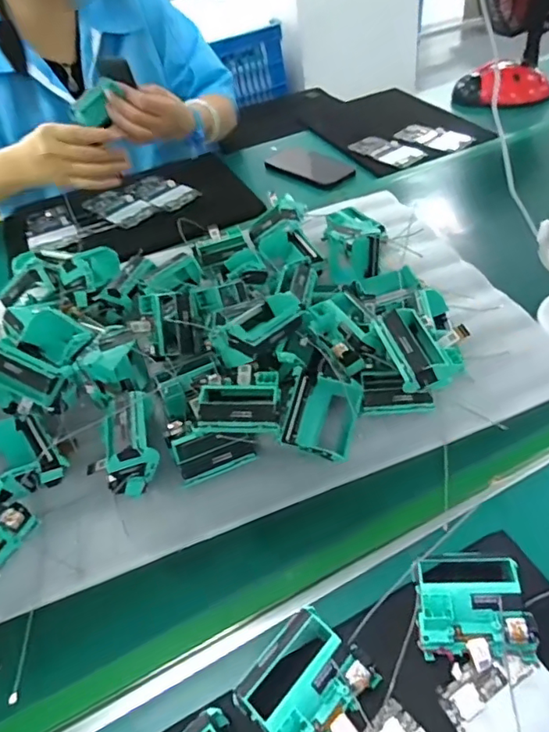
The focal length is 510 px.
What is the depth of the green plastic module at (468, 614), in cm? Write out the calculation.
Edges: (417, 626), (536, 626)
Actual span across the view ≈ 7.7 cm
Span in pixels = 536 - 417 = 119 px
Distance = focal length * actual span / span in pixels = 510 * 7.7 / 119 = 33.0 cm
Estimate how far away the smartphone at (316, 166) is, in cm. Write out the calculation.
Edges: (274, 154), (346, 181)
Actual span across the view ≈ 13.4 cm
Span in pixels = sqrt((346 - 274)^2 + (181 - 154)^2) = 77 px
Distance = focal length * actual span / span in pixels = 510 * 13.4 / 77 = 88.8 cm
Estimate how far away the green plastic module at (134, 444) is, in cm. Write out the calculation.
Edges: (130, 392), (136, 497)
Actual span across the view ≈ 8.9 cm
Span in pixels = sqrt((136 - 130)^2 + (497 - 392)^2) = 105 px
Distance = focal length * actual span / span in pixels = 510 * 8.9 / 105 = 43.2 cm
